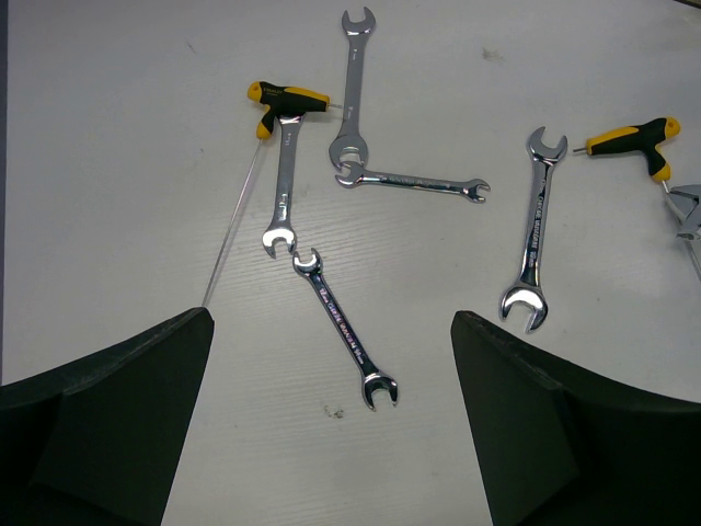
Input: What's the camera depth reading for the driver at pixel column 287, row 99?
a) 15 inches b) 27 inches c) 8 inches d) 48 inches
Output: a
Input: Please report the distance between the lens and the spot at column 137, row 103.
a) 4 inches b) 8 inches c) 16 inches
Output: c
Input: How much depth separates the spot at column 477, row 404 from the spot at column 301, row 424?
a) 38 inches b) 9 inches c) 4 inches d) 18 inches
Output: b
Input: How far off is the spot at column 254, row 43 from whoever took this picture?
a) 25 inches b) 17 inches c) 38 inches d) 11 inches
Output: b
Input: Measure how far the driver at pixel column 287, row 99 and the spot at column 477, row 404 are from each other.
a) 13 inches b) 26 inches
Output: a
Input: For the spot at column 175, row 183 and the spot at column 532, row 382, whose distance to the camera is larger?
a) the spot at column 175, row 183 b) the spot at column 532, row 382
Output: a
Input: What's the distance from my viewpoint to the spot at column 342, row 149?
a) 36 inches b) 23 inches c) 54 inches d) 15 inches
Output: d
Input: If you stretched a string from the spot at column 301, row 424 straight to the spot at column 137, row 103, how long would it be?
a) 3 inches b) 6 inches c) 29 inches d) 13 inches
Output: d
